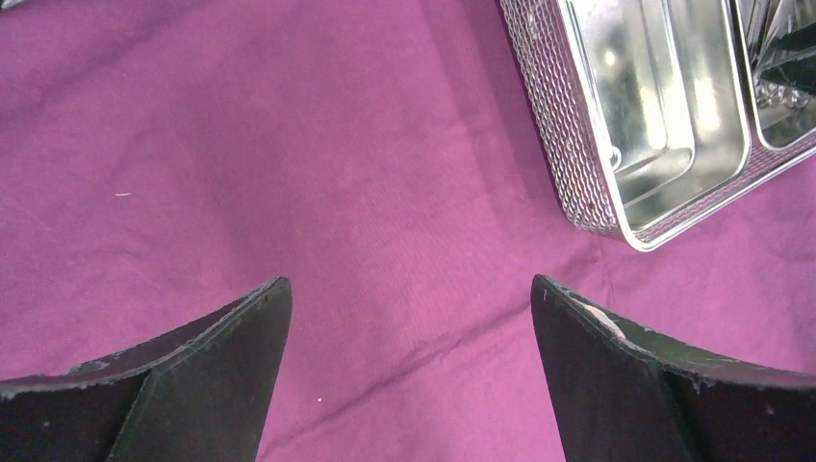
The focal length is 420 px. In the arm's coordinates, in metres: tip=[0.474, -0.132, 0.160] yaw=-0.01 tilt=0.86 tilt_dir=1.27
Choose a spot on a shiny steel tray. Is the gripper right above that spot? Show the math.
Shiny steel tray: at (664, 143)
Spot straight below the gripper: (344, 245)
Error right in the image ≈ 0.284 m
Error up in the image ≈ 0.080 m
Image right, in the arm's axes = (cos(yaw), sin(yaw)) = (cos(-0.01), sin(-0.01)) = (1.000, -0.010)
Image up, in the arm's axes = (-sin(yaw), cos(yaw)) = (0.010, 1.000)
Move = error right × image right + error up × image up = 0.284 × (1.000, -0.010) + 0.080 × (0.010, 1.000) = (0.285, 0.077) m
Goal = tip + move = (0.474, -0.132) + (0.285, 0.077) = (0.759, -0.055) m
Distance to move = √(0.285² + 0.077²) = 0.295 m
Lined up (within 0.02 m)? 0.295 ≥ 0.02, so no
